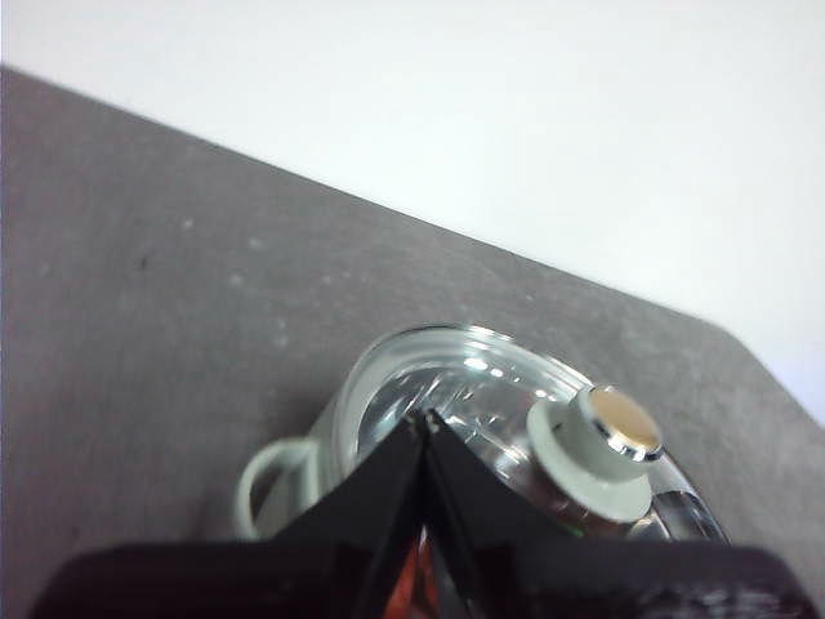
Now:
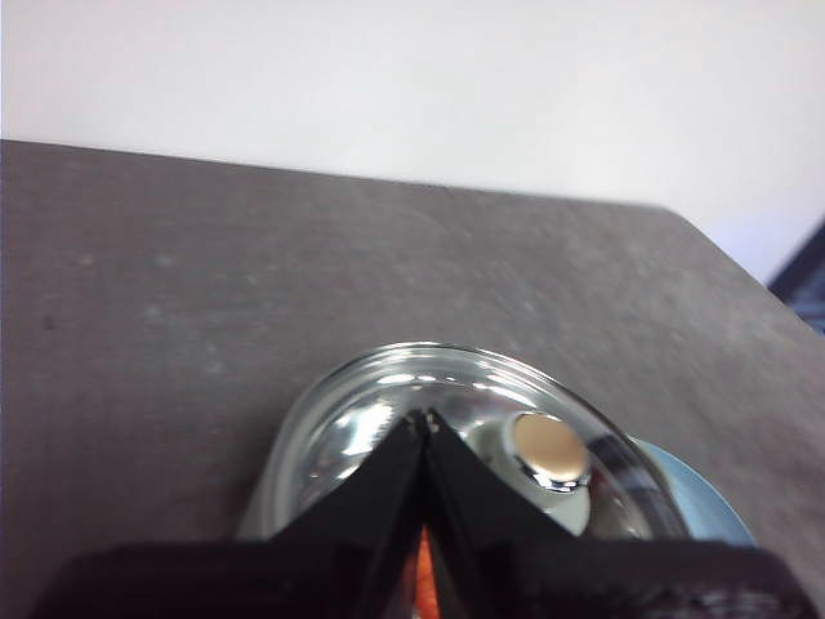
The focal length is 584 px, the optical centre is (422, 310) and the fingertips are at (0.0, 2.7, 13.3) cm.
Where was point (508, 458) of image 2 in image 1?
[583, 421]
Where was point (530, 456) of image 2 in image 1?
[606, 420]
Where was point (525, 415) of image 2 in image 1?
[601, 390]
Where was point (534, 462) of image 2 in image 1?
[610, 424]
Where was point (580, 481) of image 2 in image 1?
[652, 455]
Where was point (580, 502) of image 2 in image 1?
[643, 486]
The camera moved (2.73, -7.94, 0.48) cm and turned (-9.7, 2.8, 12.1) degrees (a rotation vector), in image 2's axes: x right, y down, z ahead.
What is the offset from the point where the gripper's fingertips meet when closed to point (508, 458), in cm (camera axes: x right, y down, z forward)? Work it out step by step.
Same point in image 1: (583, 421)
Lens distortion: small
Corrected for the turn = (583, 421) rotated by (9.7, -2.8, -12.1) degrees = (560, 289)
Parallax in y = 289 - 458 = -169 px
Pixels from centre = 289 - 310 = -21 px
Depth = (focal length * move down - pixels from centre * move ahead) / parallax = (584 * (-7.94) - (-21) * 0.48) / (-169) = (-4636.96 - (-10.08)) / (-169) = -4626.88 / (-169) = 27.4 cm
Right of the camera = (x - centre x) * depth / focal length = (508 - 422) * 27.4 / 584 = 4.0 cm
Down from the camera = (y - centre y) * depth / focal length = (458 - 310) * 27.4 / 584 = 6.9 cm
From the fingertips = (right, down, depth) - fingertips = (4.0, 6.9, 27.4) - (0.0, 2.7, 13.3) = (4.0, 4.2, 14.1) cm
Between the fingers? no
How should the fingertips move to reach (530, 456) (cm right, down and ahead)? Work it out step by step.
Same point in image 1: (606, 420)
Lens distortion: small
Corrected for the turn = (606, 420) rotated by (9.7, -2.8, -12.1) degrees = (581, 283)
Parallax in y = 283 - 456 = -173 px
Pixels from centre = 283 - 310 = -27 px
Depth = (focal length * move down - pixels from centre * move ahead) / parallax = (584 * (-7.94) - (-27) * 0.48) / (-173) = (-4636.96 - (-12.96)) / (-173) = -4624 / (-173) = 26.7 cm
Right of the camera = (x - centre x) * depth / focal length = (530 - 422) * 26.7 / 584 = 4.9 cm
Down from the camera = (y - centre y) * depth / focal length = (456 - 310) * 26.7 / 584 = 6.7 cm
From the fingertips = (right, down, depth) - fingertips = (4.9, 6.7, 26.7) - (0.0, 2.7, 13.3) = (4.9, 4.0, 13.4) cm
Between the fingers? no
